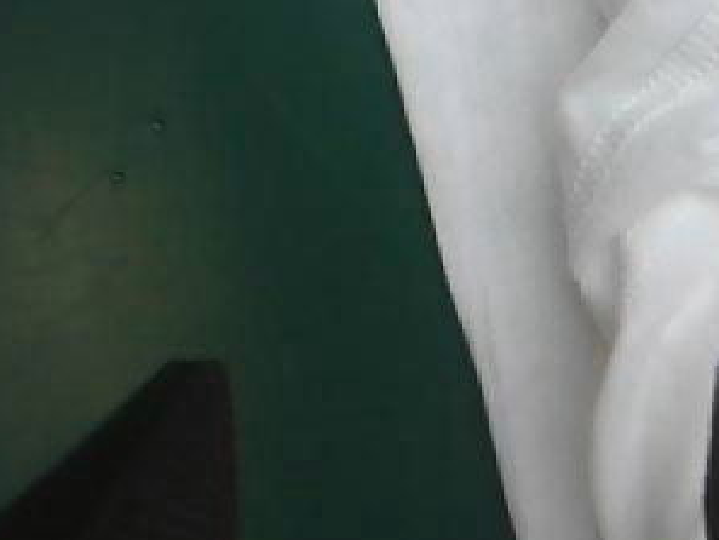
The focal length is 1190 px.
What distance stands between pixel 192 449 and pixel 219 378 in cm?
1.0

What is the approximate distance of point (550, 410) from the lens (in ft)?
0.778

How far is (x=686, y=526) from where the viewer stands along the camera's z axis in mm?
215

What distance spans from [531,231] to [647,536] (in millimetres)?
59

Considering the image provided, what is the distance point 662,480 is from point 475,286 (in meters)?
0.050

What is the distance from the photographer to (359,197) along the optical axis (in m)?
0.236

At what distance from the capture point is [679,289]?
0.209 meters

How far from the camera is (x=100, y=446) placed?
0.101m

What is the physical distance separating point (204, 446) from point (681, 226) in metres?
0.120

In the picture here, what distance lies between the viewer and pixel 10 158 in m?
0.246

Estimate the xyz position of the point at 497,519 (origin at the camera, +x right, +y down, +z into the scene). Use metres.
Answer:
(0.028, 0.050, 0.246)

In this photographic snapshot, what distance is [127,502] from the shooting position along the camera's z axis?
0.093m

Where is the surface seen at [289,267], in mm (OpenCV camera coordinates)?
(-14, -1, 241)

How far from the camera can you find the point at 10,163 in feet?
0.807

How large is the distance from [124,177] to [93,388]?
1.74 inches

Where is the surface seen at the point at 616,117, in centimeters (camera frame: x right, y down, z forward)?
(4.5, -2.7, 20.5)

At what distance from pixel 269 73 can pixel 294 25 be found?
0.035 ft

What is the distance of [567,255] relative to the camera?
9.00 inches
